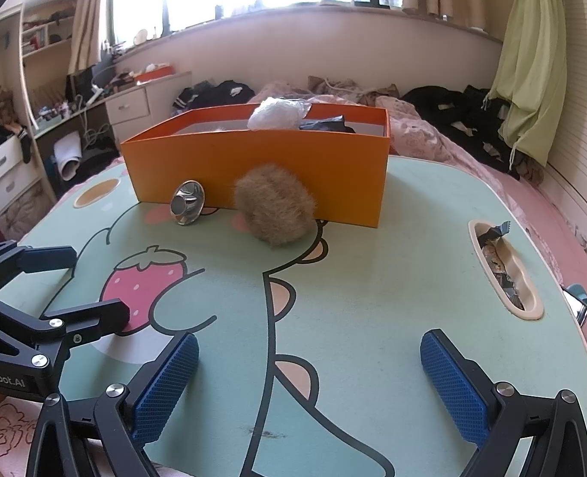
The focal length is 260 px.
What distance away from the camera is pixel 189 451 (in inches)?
3.14

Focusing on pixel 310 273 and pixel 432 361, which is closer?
pixel 432 361

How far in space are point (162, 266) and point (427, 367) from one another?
0.18 m

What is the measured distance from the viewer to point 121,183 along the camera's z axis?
0.32 metres

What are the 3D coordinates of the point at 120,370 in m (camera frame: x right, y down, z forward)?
(-0.099, 0.072, 0.110)

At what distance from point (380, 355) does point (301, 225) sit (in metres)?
0.10

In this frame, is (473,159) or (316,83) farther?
(316,83)

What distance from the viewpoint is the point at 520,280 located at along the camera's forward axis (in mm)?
135

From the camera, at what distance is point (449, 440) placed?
74mm

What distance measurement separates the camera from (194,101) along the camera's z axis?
1.32 metres

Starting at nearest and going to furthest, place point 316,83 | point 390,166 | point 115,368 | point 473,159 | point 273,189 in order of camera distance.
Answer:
point 115,368, point 273,189, point 390,166, point 473,159, point 316,83

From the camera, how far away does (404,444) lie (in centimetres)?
7.8

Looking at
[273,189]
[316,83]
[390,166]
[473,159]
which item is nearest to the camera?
[273,189]

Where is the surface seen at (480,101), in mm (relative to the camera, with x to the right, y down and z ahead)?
(814, -627, 821)

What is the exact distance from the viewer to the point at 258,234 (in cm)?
18.5

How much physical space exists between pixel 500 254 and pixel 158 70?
1.92 metres

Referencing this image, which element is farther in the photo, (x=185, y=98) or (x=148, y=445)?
(x=185, y=98)

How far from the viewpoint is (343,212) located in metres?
0.20

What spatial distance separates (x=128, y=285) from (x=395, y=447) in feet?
0.63

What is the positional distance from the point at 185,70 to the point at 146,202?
159.8 cm

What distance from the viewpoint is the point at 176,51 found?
1266mm

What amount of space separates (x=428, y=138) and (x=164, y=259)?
2.316 feet

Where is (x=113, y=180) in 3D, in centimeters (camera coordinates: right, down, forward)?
(-28.2, -9.3, 33.2)
